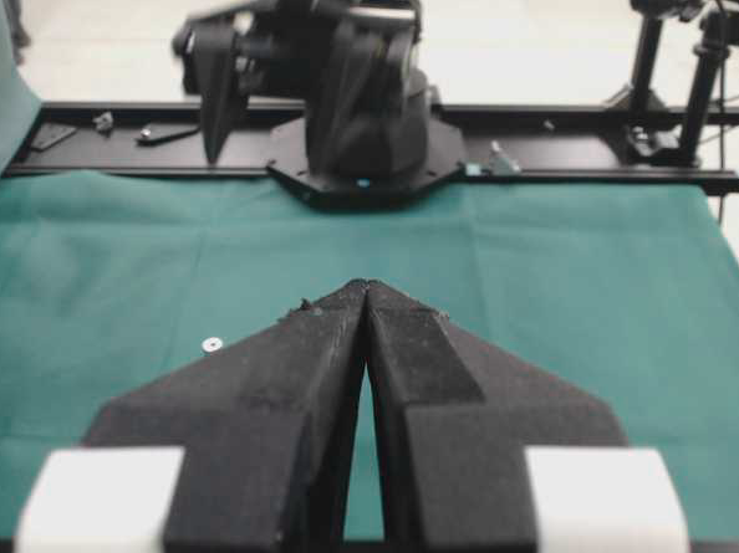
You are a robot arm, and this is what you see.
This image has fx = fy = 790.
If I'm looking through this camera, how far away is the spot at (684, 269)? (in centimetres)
61.6 centimeters
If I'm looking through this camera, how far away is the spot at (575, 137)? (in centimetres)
79.1 centimeters
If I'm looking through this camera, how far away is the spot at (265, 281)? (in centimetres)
58.5 centimeters
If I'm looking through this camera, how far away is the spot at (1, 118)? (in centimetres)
70.3 centimeters
